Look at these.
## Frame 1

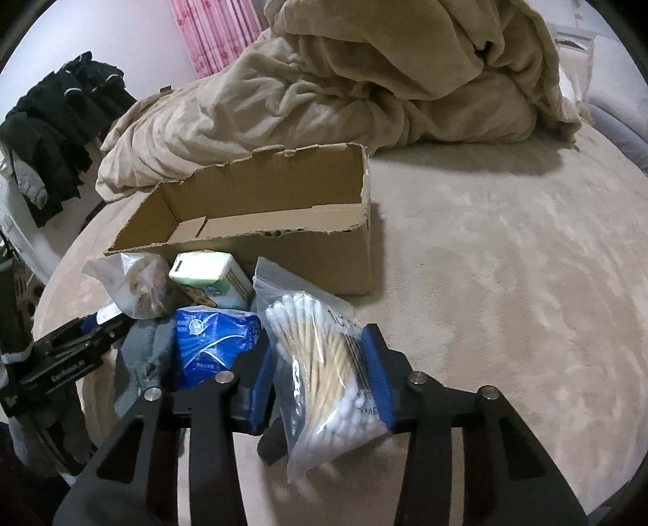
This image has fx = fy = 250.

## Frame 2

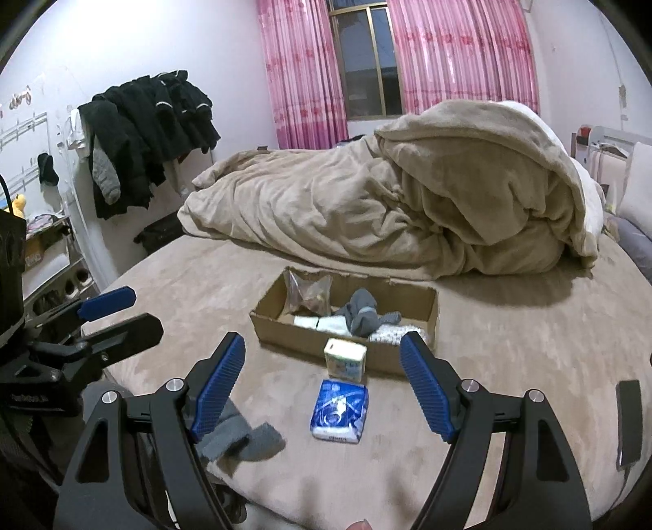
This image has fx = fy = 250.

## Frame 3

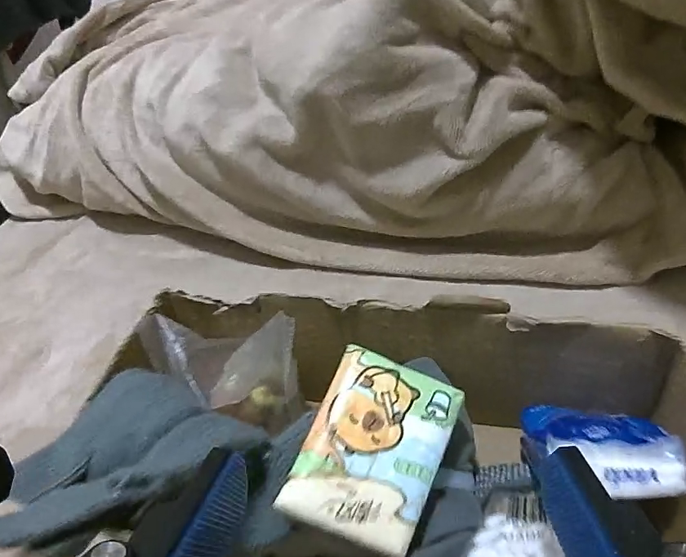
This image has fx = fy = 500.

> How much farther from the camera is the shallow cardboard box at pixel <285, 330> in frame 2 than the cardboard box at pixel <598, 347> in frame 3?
14.3 centimetres
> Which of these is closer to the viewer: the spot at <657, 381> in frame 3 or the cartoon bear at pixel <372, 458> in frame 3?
The cartoon bear at pixel <372, 458> in frame 3
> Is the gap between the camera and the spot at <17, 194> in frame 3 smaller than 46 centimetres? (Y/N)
N
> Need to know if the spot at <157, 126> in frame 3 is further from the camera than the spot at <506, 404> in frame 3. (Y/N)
Y
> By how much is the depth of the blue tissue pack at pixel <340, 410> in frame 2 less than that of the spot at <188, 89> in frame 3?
15.3 centimetres
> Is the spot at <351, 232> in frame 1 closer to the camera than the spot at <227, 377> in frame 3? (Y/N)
Y
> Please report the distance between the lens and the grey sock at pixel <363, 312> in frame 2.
33.7 centimetres
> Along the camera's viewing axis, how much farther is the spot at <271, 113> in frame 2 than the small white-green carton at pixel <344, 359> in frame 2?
244.4 centimetres
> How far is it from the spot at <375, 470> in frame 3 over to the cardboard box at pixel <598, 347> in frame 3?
10.5 centimetres
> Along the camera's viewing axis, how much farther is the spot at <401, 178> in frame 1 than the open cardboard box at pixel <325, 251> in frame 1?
12.7 centimetres
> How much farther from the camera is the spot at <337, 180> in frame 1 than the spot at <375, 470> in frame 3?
7.9 centimetres
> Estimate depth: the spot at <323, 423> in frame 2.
24.4 centimetres
